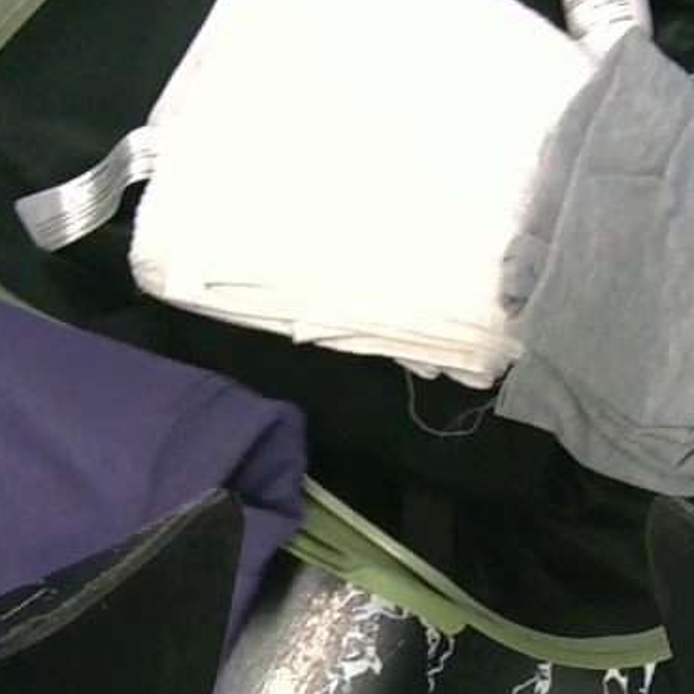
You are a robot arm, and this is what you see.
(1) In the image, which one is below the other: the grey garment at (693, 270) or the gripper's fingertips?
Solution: In the image, the gripper's fingertips are below the grey garment at (693, 270).
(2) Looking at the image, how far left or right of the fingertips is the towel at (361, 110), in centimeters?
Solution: 3.9 centimeters left to line up with the towel at (361, 110).
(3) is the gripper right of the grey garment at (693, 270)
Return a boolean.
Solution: false
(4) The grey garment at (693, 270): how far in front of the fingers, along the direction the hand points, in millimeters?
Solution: About 220 millimeters.
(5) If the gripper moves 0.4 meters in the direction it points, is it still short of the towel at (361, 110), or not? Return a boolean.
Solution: false
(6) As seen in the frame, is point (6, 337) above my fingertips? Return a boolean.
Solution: True.
